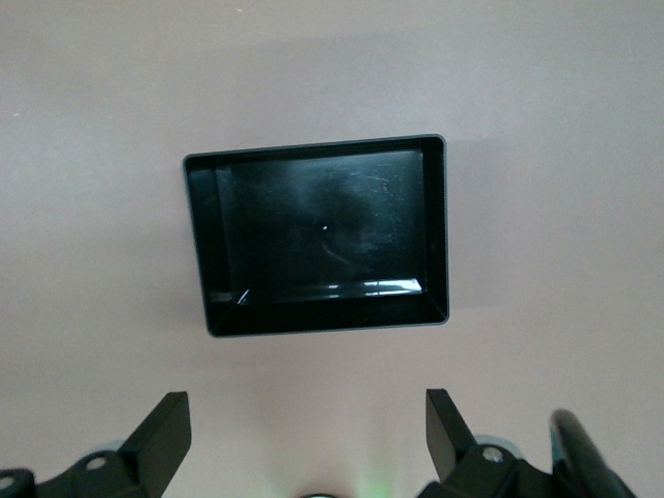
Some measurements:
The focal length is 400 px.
Prompt: Locate the box with one point.
Response: (436,229)

Prompt: Given pixel (610,89) and pixel (25,364), return the one farther from the camera.
Response: pixel (25,364)

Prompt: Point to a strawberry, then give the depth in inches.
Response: I can't tell, because I don't see any strawberry.

